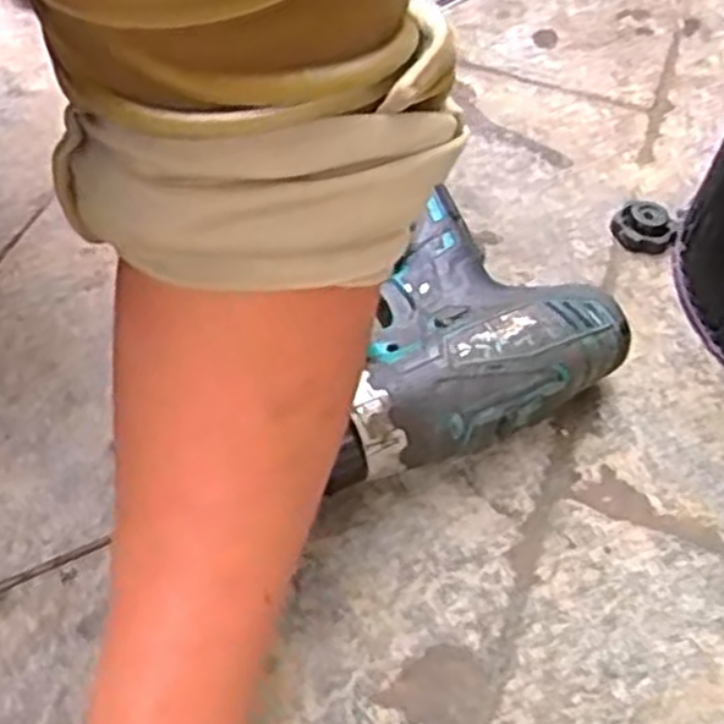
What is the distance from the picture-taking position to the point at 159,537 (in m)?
0.28

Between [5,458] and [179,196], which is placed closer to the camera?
[179,196]

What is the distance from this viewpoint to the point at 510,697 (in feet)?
1.19

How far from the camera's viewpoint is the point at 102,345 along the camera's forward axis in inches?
17.75

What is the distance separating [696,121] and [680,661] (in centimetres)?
35.7

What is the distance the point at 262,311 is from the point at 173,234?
0.03m

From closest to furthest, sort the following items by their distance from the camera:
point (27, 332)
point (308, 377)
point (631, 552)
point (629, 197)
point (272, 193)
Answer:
point (272, 193)
point (308, 377)
point (631, 552)
point (27, 332)
point (629, 197)

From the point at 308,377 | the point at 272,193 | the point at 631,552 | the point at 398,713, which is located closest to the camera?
the point at 272,193

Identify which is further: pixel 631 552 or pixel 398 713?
pixel 631 552

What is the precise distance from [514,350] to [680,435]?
0.347ft

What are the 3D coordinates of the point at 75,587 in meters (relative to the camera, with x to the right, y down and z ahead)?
(-0.119, 0.094, 0.373)

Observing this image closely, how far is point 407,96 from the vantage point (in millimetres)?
232

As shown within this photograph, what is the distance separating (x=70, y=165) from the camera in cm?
26.1

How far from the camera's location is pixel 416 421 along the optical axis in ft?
1.26

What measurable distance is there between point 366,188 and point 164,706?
17.3 cm

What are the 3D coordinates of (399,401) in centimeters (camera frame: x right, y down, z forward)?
(1.5, 1.7, 38.3)

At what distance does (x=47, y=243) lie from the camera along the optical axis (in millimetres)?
492

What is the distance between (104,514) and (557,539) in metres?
0.20

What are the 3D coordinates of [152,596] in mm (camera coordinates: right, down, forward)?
(-66, 73, 283)

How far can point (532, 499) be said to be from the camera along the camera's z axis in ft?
1.38

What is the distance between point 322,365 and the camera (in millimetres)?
277

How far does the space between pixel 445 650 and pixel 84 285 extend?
25.8 centimetres
